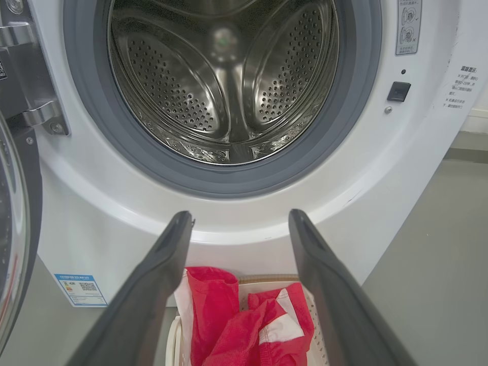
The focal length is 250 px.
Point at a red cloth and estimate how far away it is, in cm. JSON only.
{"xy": [261, 336], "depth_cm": 35.0}
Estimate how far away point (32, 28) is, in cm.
21.4
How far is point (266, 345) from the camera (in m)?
0.34
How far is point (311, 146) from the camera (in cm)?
33.7
